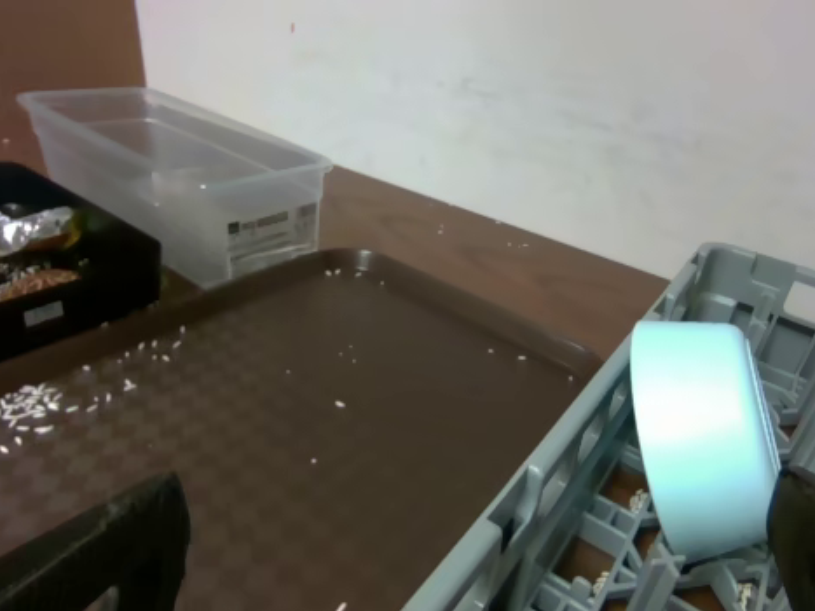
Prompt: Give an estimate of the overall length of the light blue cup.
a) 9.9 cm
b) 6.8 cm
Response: a

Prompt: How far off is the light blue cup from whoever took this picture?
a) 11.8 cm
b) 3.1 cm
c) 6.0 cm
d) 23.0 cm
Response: d

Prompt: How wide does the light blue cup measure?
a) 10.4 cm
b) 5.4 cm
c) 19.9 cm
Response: b

